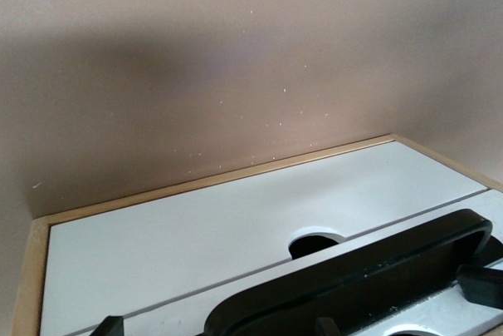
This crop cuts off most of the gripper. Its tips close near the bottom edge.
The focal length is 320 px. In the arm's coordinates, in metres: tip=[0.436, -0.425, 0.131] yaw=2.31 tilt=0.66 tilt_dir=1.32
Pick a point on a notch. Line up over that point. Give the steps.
Notch: at (313, 244)
Where the gripper would land: (219, 324)
Error right in the image ≈ 0.079 m
Error up in the image ≈ -0.004 m
Image right, in the arm's axes = (cos(yaw), sin(yaw)) = (cos(2.31), sin(2.31)) = (-0.674, 0.739)
Image up, in the arm's axes = (-sin(yaw), cos(yaw)) = (-0.739, -0.674)
Move = error right · image right + error up · image up = 0.079 · (-0.674, 0.739) + (-0.004) · (-0.739, -0.674) = (-0.050, 0.061) m
New position = tip + move = (0.436, -0.425) + (-0.050, 0.061) = (0.386, -0.364) m
Length of the move = √((-0.050)² + 0.061²) = 0.079 m
Lined up before moving (within 0.02 m)? 0.079 ≥ 0.02, so no
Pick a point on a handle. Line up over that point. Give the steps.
Handle: at (344, 282)
Where the gripper would land: (219, 324)
Error right in the image ≈ 0.054 m
Error up in the image ≈ 0.029 m
Image right, in the arm's axes = (cos(yaw), sin(yaw)) = (cos(2.31), sin(2.31)) = (-0.674, 0.739)
Image up, in the arm's axes = (-sin(yaw), cos(yaw)) = (-0.739, -0.674)
Move = error right · image right + error up · image up = 0.054 · (-0.674, 0.739) + 0.029 · (-0.739, -0.674) = (-0.058, 0.020) m
New position = tip + move = (0.436, -0.425) + (-0.058, 0.020) = (0.378, -0.405) m
Length of the move = √((-0.058)² + 0.020²) = 0.061 m
Lined up before moving (within 0.02 m)? 0.061 ≥ 0.02, so no
